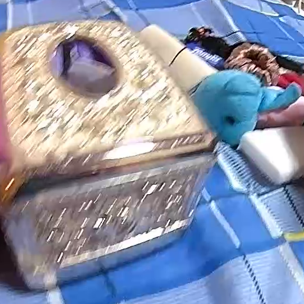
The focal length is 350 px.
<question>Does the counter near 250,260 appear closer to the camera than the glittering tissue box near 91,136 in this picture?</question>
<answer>No</answer>
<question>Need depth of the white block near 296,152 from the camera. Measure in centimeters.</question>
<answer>31.7</answer>
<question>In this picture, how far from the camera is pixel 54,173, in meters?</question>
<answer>0.160</answer>
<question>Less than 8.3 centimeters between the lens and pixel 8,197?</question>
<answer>No</answer>
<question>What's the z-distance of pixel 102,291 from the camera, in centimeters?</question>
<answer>21.8</answer>
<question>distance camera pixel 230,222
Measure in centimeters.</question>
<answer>27.0</answer>
